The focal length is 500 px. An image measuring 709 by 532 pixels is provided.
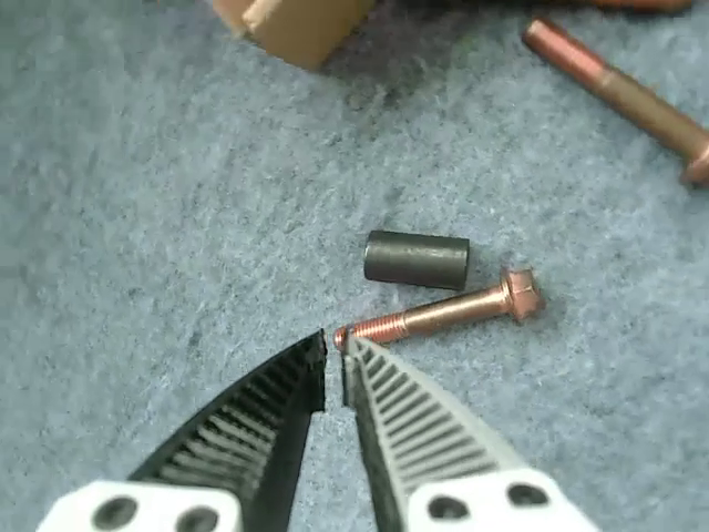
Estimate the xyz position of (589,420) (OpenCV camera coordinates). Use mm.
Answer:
(82, 54, 174)

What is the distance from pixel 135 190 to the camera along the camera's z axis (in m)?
0.205

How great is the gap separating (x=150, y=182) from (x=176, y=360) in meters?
0.076

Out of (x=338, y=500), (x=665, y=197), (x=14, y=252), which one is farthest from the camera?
(x=14, y=252)

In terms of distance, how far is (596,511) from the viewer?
0.588 feet

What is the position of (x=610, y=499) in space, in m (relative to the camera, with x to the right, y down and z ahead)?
(0.091, 0.083, 0.177)

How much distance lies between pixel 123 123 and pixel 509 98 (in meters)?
0.148

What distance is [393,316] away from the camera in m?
0.182

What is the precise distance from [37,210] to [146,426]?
0.350 feet

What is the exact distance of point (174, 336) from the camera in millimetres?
213

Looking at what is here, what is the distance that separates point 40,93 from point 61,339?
108 mm

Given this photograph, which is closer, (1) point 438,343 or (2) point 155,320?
(1) point 438,343

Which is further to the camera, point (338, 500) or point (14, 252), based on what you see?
point (14, 252)

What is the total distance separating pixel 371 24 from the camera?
17.0 centimetres

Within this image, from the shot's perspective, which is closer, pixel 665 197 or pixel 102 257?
pixel 665 197

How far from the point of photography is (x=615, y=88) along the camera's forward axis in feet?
0.482

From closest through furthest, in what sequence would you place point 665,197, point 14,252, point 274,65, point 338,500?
point 665,197, point 274,65, point 338,500, point 14,252

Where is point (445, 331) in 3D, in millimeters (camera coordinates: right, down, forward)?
(33, 24, 182)

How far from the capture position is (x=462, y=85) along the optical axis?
165 mm

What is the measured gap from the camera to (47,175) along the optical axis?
0.215 meters

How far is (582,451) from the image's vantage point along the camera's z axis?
0.579ft

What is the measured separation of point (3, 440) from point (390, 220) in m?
0.229

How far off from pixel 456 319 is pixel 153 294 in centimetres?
12.6
